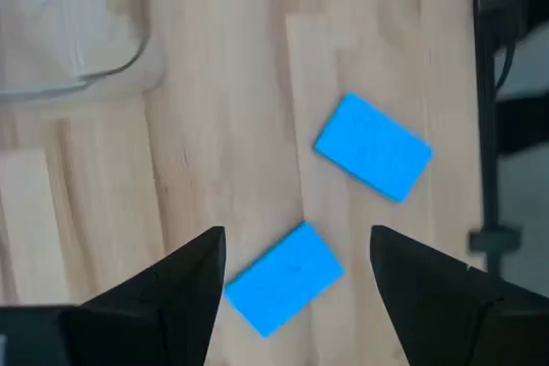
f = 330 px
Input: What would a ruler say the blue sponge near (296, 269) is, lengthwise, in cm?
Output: The overall length of the blue sponge near (296, 269) works out to 10.2 centimetres.
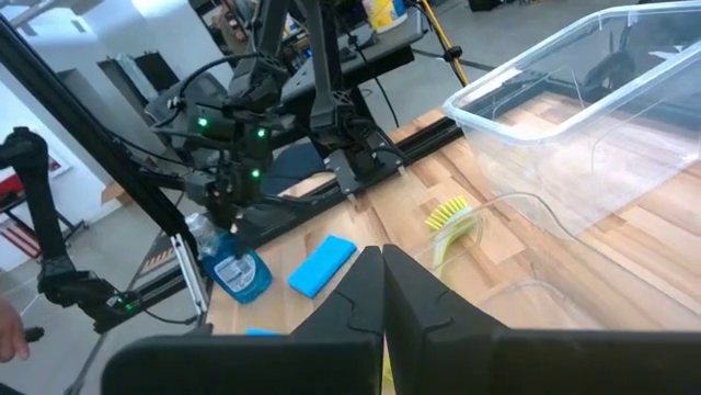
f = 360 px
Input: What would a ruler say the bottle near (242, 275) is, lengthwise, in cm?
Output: The overall length of the bottle near (242, 275) works out to 16.1 centimetres.
